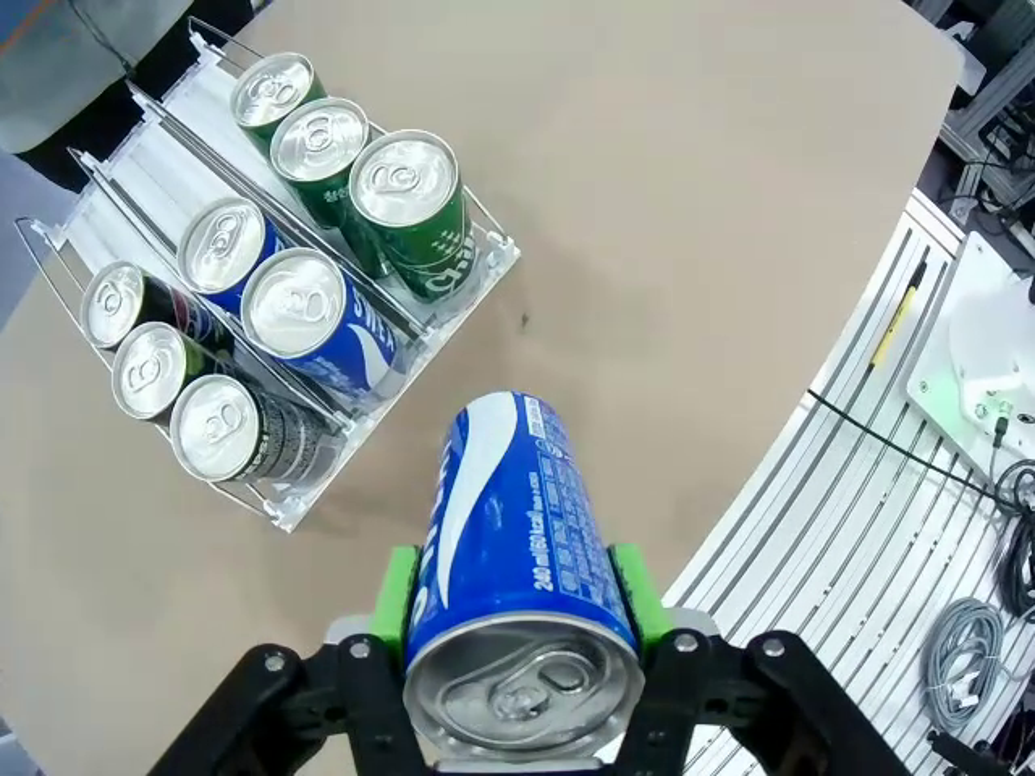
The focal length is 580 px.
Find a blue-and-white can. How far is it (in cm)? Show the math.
Position in the image: (308, 316)
Opposite edges: (291, 366), (361, 296)
Apparent size = √((361 − 291)² + (366 − 296)²) = 99 px
True size ≈ 4.6 cm
Depth = focal length × true size ÷ apparent size = 580 × 4.6 ÷ 99 = 26.9 cm
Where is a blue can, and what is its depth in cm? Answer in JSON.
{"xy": [228, 238], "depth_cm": 25.4}
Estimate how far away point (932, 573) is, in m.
0.480
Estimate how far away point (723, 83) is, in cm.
42.0
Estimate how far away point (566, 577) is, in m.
0.108
